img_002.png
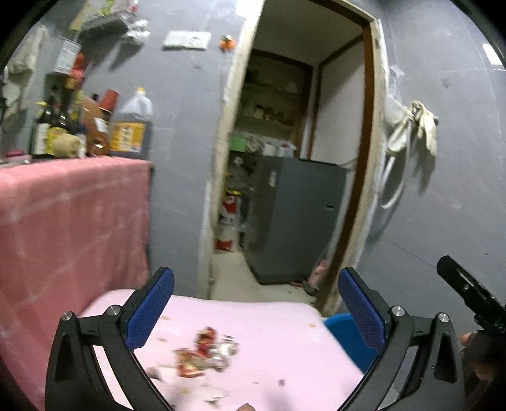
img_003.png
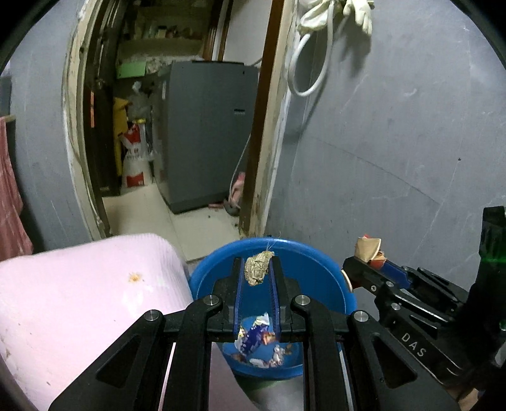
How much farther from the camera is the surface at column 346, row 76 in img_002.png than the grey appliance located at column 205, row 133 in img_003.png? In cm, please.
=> 25.9 cm
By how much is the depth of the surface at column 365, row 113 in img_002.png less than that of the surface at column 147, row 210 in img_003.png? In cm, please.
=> 28.4 cm
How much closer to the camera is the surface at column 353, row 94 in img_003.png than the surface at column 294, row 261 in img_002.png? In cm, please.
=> 76.2 cm
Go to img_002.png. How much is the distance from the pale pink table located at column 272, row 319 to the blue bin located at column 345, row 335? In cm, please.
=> 34.1 cm
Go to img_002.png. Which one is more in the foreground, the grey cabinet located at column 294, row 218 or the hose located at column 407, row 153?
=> the hose
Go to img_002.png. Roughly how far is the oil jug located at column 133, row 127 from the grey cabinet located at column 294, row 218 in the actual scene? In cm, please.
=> 98.1 cm
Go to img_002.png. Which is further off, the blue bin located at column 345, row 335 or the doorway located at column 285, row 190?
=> the doorway
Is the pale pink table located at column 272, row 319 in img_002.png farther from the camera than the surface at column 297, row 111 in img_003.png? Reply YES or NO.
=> NO
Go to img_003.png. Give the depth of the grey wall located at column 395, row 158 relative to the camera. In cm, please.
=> 44.5 cm
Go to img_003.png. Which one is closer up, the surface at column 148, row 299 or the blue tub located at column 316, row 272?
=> the surface at column 148, row 299
